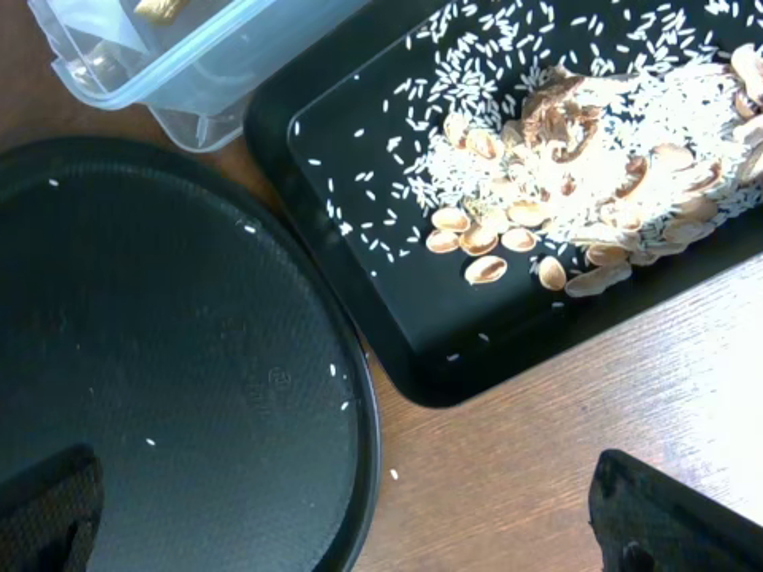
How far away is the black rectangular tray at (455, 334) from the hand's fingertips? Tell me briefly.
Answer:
20.7cm, roughly.
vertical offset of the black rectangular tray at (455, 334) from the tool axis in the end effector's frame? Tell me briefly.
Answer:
You'd move 7.6cm down.
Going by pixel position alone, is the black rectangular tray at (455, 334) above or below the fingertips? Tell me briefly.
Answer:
The black rectangular tray at (455, 334) appears above the fingertips in the shot.
